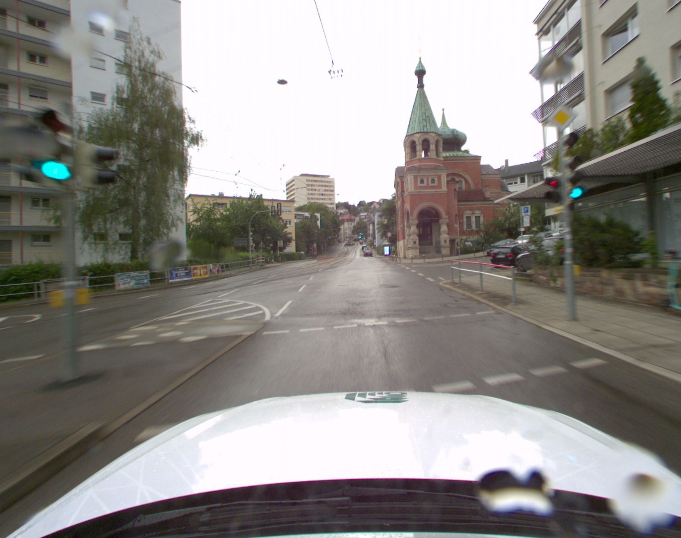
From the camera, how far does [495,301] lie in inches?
387

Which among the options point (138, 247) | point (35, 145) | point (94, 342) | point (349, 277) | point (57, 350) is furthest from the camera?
point (138, 247)

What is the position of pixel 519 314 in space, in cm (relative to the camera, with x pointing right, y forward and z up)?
(395, 808, -98)

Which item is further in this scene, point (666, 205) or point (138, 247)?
point (138, 247)

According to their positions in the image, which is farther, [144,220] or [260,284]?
[144,220]

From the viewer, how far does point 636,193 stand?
12003 millimetres

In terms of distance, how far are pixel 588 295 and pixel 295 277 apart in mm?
16034

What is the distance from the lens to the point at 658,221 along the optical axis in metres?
11.0

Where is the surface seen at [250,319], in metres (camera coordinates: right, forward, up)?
(-1.96, 8.79, -1.10)

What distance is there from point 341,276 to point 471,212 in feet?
106

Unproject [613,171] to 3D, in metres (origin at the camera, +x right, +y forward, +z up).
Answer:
(8.35, 10.79, 2.95)

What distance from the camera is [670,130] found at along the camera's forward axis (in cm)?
710

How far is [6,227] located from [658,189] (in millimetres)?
37456

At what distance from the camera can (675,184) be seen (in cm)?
1046

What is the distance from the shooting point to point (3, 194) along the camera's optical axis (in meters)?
29.8

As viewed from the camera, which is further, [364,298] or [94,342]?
[364,298]

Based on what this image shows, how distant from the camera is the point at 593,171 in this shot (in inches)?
417

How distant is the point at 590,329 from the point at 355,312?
16.2 ft

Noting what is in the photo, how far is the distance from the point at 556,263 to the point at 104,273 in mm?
24011

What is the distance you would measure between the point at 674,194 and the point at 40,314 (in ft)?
65.4

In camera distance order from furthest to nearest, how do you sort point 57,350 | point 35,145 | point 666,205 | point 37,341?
point 666,205 > point 37,341 > point 57,350 > point 35,145

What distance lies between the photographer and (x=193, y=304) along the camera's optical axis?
12.5 meters

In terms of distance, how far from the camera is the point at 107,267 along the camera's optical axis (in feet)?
78.2
